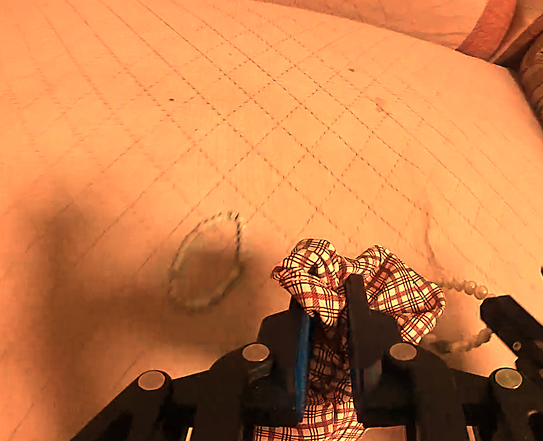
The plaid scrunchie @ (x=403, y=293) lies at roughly 124 mm from the camera.
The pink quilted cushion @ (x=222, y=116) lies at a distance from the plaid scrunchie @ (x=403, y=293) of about 207 mm.
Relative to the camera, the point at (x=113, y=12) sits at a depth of 295 mm.
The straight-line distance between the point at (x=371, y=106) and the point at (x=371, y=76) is 49 mm.
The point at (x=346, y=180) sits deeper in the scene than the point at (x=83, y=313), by 87 mm.
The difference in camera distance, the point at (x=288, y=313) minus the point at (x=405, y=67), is -269 mm.
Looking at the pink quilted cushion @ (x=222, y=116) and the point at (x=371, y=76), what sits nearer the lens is the pink quilted cushion @ (x=222, y=116).
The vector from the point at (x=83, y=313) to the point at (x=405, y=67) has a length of 421 mm.
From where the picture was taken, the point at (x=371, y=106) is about 319 mm away.
